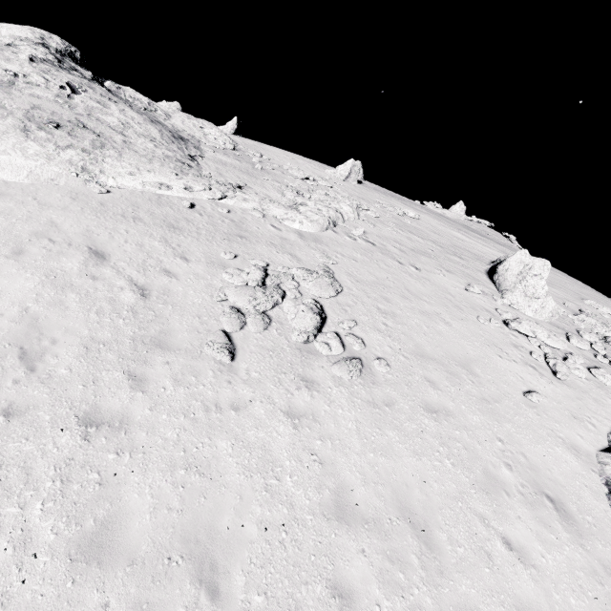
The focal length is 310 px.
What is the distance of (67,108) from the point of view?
15133mm

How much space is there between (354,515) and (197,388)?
4393 mm

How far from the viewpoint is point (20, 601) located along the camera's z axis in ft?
13.7

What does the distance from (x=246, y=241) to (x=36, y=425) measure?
964 cm

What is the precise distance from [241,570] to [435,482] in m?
4.70

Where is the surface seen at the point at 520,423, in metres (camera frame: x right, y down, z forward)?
(6.74, 3.69, 9.57)

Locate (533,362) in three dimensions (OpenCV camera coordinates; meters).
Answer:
(9.35, 2.33, 12.54)

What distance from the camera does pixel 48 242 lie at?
9570 millimetres

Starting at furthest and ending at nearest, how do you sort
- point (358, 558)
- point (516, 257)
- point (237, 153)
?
1. point (237, 153)
2. point (516, 257)
3. point (358, 558)

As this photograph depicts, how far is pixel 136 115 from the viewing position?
19.3 metres

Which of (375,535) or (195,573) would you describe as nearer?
(195,573)

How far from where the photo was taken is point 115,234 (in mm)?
10984

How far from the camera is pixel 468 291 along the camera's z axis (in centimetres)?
1627

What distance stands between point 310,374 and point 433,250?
15577 mm

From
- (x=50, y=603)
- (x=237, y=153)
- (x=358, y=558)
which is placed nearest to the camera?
(x=50, y=603)

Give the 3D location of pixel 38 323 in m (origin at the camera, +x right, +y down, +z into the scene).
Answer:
(-6.42, 0.43, 7.35)

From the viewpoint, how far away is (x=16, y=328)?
707 centimetres

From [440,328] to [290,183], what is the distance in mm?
16183

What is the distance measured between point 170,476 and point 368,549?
4011 millimetres

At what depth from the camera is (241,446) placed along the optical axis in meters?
6.56

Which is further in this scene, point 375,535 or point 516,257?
point 516,257

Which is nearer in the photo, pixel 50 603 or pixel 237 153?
pixel 50 603

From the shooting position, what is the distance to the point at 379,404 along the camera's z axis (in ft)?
28.0
